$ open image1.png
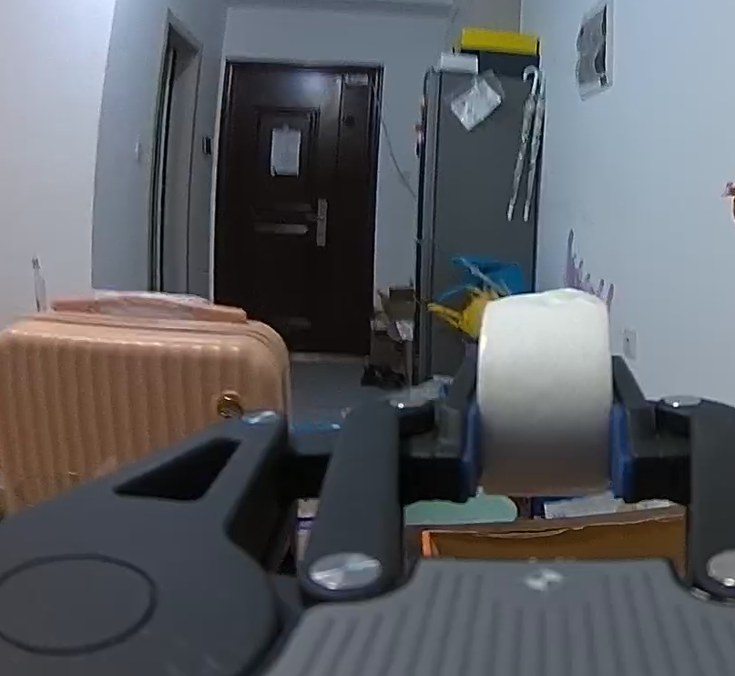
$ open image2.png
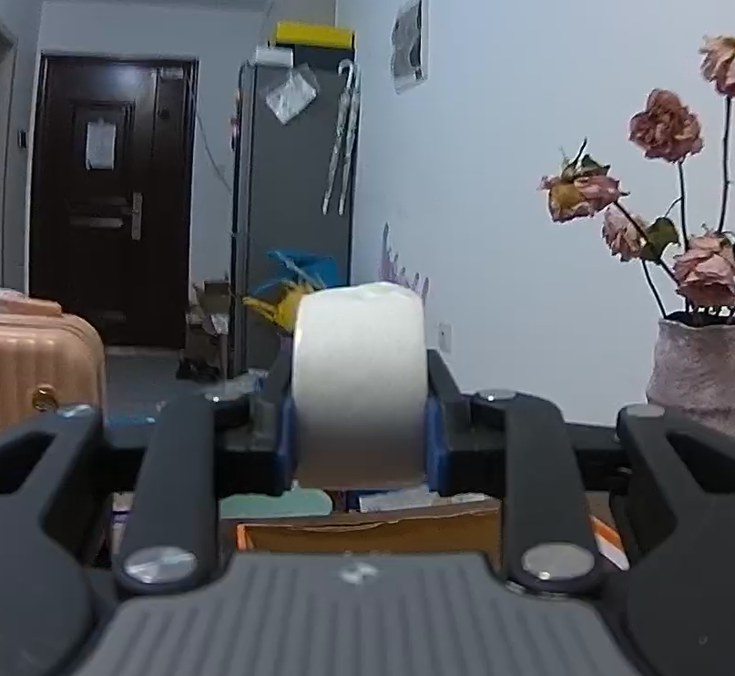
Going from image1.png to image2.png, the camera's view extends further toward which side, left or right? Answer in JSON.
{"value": "right"}
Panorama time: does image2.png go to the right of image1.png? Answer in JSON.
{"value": "yes"}
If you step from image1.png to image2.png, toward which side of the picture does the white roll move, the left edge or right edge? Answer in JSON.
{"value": "left edge"}
